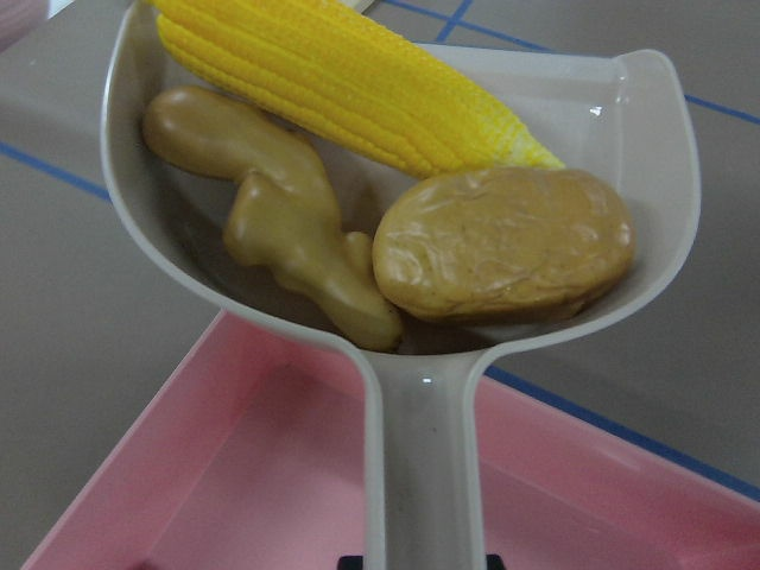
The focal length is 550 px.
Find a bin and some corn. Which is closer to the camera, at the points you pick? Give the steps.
Bin: pixel (238, 474), depth ~ 37.8 cm
Corn: pixel (343, 83), depth ~ 18.9 cm
Comparison: 18.9 < 37.8
Answer: corn
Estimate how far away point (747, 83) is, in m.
0.62
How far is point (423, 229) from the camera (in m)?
0.18
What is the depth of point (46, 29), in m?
0.63
